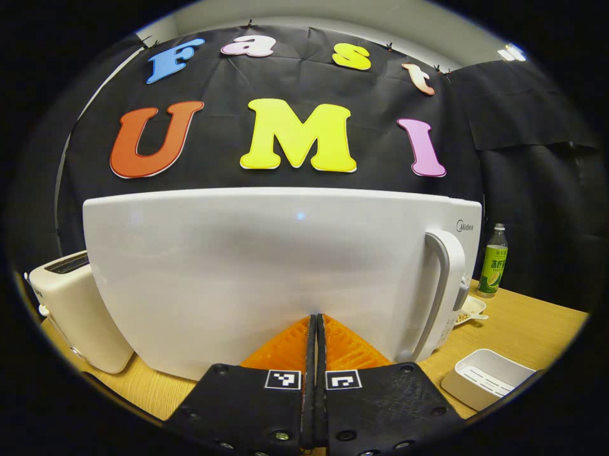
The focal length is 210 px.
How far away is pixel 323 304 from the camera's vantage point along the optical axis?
0.136 metres

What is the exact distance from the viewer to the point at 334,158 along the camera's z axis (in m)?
0.573

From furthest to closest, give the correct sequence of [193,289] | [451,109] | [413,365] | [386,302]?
[451,109]
[386,302]
[193,289]
[413,365]

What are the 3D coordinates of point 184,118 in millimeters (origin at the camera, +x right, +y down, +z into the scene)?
(-369, -376, 446)

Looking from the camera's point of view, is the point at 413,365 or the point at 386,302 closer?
the point at 413,365

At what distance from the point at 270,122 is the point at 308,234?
550mm

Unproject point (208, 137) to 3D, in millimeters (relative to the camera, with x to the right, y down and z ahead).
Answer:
(-277, -293, 478)

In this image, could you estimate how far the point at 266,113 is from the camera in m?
0.520

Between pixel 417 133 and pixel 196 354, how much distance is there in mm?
899

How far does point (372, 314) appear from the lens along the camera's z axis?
0.143 metres

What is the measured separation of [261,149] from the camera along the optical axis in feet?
1.724

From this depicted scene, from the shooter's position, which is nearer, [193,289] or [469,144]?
[193,289]

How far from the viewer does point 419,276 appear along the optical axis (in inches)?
5.77

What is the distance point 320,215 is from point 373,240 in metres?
0.043

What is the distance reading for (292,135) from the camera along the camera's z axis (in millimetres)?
545

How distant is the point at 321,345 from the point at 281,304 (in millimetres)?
45

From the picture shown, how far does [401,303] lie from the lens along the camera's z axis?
0.482 feet

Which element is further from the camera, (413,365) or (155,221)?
(155,221)

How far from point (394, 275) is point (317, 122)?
23.41 inches

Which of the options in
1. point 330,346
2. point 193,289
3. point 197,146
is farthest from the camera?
point 197,146

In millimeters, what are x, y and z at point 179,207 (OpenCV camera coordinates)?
(-80, -15, 110)

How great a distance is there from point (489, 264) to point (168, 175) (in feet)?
2.787

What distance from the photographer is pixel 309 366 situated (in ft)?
0.247
